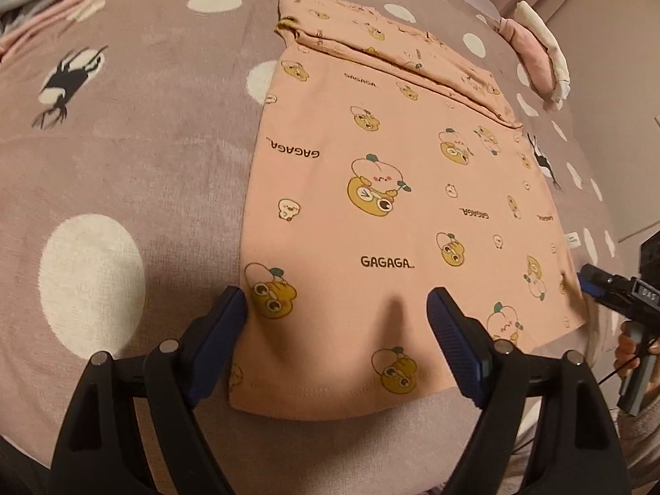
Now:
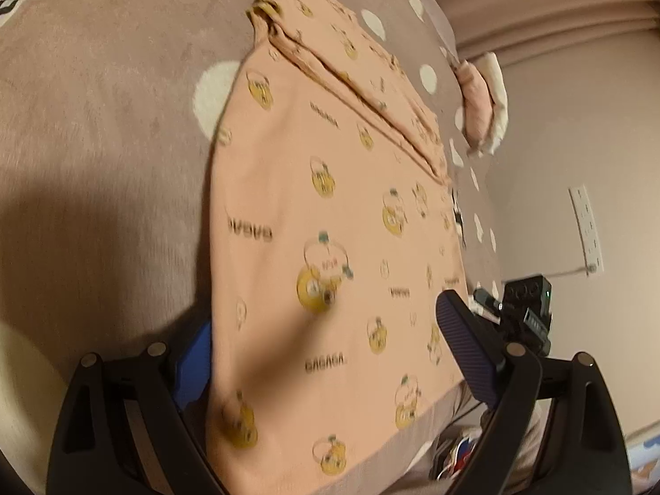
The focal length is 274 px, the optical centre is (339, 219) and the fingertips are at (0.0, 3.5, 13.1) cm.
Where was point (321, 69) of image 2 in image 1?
[347, 49]
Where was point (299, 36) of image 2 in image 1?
[320, 33]
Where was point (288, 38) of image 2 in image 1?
[310, 36]
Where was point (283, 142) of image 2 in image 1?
[322, 98]
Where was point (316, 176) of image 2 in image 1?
[358, 118]
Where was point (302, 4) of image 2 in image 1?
[318, 12]
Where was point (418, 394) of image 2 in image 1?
[519, 328]
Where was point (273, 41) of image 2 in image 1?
[299, 41]
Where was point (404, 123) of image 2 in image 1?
[447, 77]
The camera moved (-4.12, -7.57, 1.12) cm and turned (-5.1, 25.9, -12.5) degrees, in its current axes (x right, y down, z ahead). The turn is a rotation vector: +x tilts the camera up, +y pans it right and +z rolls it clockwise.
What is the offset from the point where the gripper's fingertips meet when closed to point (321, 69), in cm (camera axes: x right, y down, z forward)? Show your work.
Match in image 1: (347, 49)
Lens distortion: too large to triangulate
Estimated depth ≈ 21.3 cm
Right of the camera ≈ -1.5 cm
Down from the camera ≈ -13.1 cm
From the fingertips = (right, down, depth) - fingertips = (-1.5, -13.1, 21.3) - (0.0, 3.5, 13.1) = (-1.5, -16.6, 8.2) cm
Between the fingers? no
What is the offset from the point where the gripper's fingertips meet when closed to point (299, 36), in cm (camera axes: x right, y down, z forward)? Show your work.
Match in image 1: (320, 33)
Lens distortion: too large to triangulate
Estimated depth ≈ 18.7 cm
Right of the camera ≈ -3.3 cm
Down from the camera ≈ -15.0 cm
From the fingertips = (right, down, depth) - fingertips = (-3.3, -15.0, 18.7) - (0.0, 3.5, 13.1) = (-3.3, -18.5, 5.6) cm
Between the fingers? no
